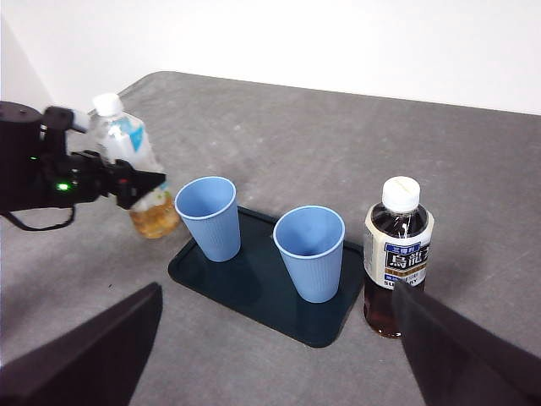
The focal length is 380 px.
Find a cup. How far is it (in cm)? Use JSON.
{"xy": [308, 233], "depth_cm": 48.7}
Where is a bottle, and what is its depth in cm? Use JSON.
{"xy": [399, 224], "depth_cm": 34.0}
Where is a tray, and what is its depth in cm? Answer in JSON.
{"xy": [252, 283], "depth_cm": 52.2}
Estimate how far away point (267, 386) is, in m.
0.426
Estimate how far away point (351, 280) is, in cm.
50.4
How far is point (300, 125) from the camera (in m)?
0.796
